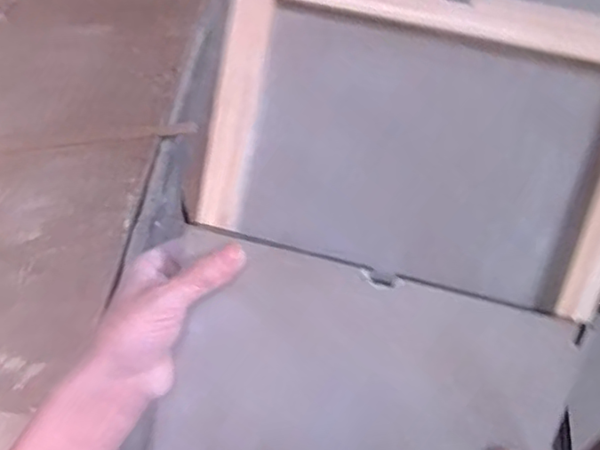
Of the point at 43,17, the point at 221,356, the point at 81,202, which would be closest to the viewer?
the point at 221,356

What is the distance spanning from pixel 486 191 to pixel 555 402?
0.151 m

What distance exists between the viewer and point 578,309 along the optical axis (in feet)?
1.246

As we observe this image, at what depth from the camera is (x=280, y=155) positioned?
396 mm

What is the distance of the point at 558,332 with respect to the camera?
367 mm

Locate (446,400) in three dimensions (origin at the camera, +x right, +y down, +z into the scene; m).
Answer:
(0.104, 0.125, 0.391)

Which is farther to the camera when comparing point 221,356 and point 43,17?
point 43,17

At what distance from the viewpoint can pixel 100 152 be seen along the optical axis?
918mm

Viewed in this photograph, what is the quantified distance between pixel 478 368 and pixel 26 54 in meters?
0.951

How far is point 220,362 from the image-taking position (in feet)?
1.321

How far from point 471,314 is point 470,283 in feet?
0.102

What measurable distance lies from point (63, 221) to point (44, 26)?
418 millimetres

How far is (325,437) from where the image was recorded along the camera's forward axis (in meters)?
0.407

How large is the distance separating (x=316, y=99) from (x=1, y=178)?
689 millimetres

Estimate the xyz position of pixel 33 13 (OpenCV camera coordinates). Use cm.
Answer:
(-47.7, -37.0, 109.5)

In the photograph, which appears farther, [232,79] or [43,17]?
[43,17]

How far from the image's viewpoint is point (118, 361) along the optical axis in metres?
0.370

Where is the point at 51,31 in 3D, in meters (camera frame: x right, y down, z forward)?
(-0.436, -0.332, 1.069)

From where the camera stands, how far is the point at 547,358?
37.1 cm

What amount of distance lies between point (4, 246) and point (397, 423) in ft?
2.229

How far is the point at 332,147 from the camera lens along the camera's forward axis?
0.396 meters

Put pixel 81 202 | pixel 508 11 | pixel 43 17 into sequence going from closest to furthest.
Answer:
pixel 508 11 < pixel 81 202 < pixel 43 17

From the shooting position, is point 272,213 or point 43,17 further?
point 43,17
